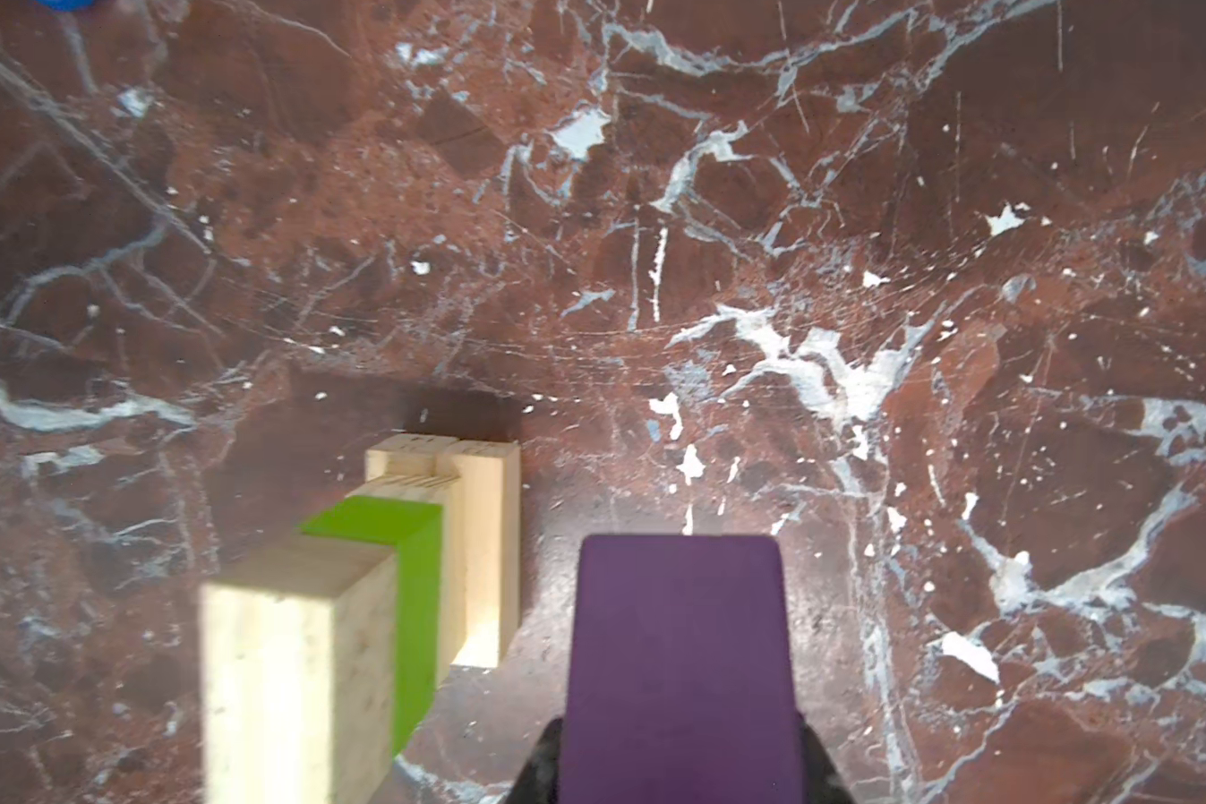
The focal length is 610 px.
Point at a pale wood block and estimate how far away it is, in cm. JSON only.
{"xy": [295, 612], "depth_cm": 12.9}
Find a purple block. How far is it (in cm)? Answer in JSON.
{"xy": [678, 784], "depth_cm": 7.4}
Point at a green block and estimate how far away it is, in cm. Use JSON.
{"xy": [367, 519], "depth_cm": 17.0}
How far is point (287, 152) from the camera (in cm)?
23.2
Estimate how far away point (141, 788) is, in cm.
27.8
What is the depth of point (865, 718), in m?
0.250
